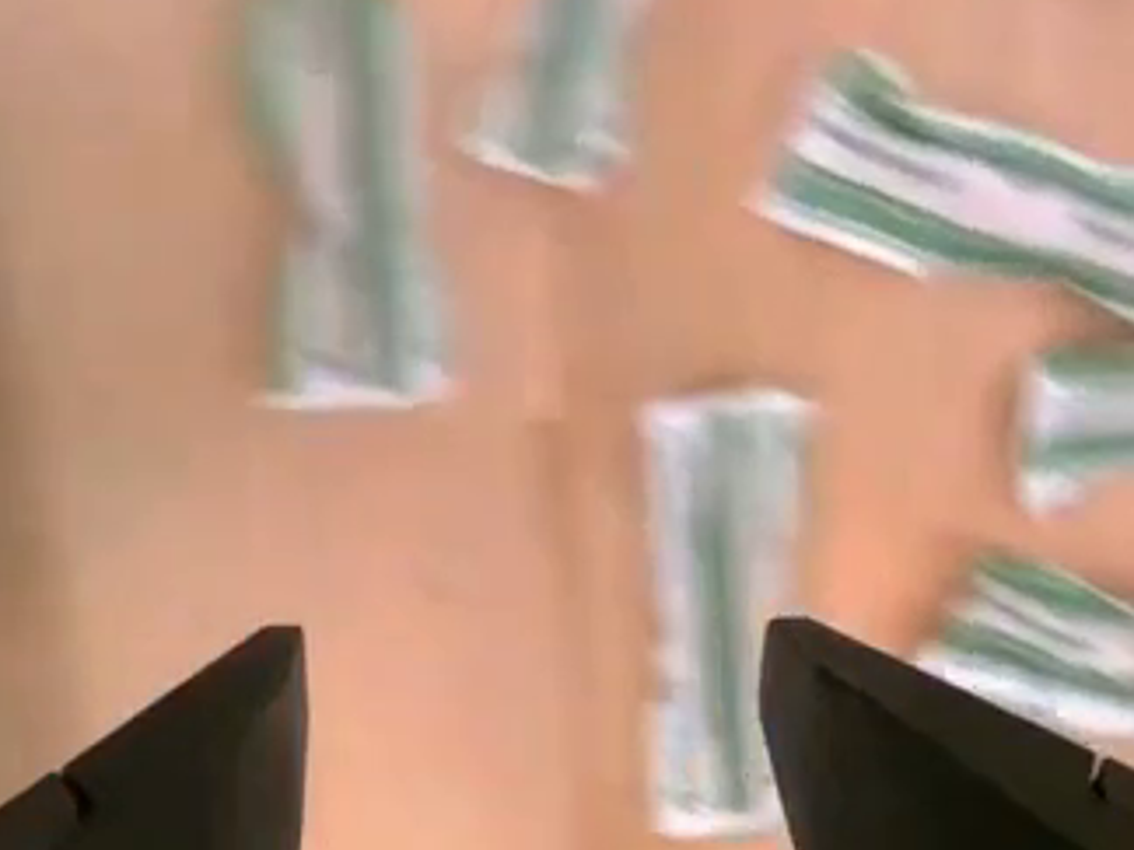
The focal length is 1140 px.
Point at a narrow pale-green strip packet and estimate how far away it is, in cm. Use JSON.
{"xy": [330, 71], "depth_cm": 18.2}
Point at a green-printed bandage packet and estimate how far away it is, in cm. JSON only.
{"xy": [729, 435], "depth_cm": 20.4}
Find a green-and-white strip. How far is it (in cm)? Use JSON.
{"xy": [1093, 662], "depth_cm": 22.3}
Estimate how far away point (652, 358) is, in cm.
19.9
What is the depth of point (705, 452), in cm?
20.5
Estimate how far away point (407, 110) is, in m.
0.18
